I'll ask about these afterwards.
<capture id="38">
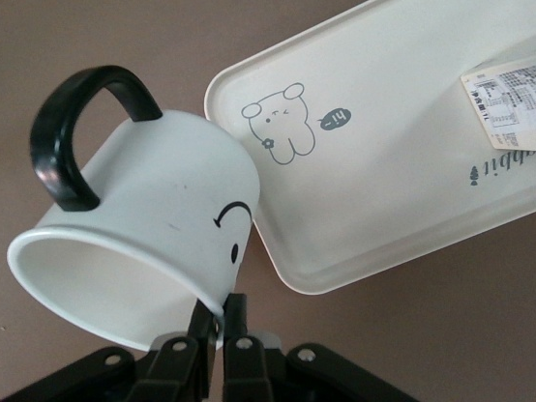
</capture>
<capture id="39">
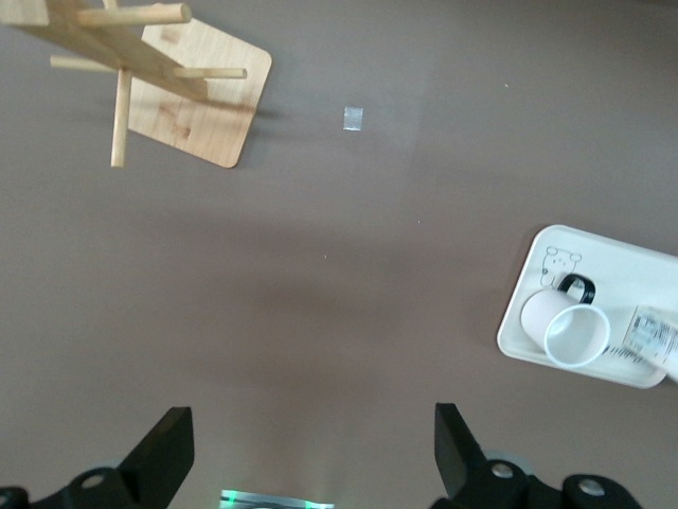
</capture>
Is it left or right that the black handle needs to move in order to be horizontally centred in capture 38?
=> right
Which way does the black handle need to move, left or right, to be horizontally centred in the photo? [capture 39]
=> left
